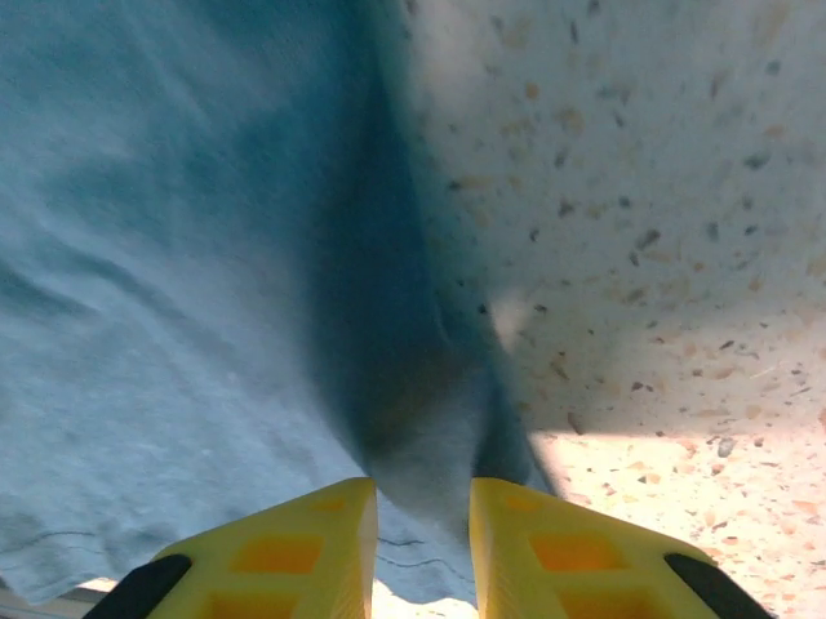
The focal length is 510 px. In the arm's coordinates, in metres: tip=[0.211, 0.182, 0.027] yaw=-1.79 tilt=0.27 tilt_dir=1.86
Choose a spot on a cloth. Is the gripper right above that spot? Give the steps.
Cloth: at (225, 344)
Going straight down, the gripper lands at: (429, 475)
Error right in the picture ≈ -0.043 m
Error up in the picture ≈ 0.020 m
Picture right, in the arm's axes = (cos(yaw), sin(yaw)) = (cos(-1.79), sin(-1.79)) = (-0.217, -0.976)
Picture up, in the arm's axes = (-sin(yaw), cos(yaw)) = (0.976, -0.217)
Move = error right × picture right + error up × picture up = -0.043 × (-0.217, -0.976) + 0.020 × (0.976, -0.217) = (0.029, 0.038) m
New position = tip + move = (0.211, 0.182) + (0.029, 0.038) = (0.240, 0.220) m
Length of the move = √(0.029² + 0.038²) = 0.048 m
Lined up (within 0.02 m)? 0.048 ≥ 0.02, so no
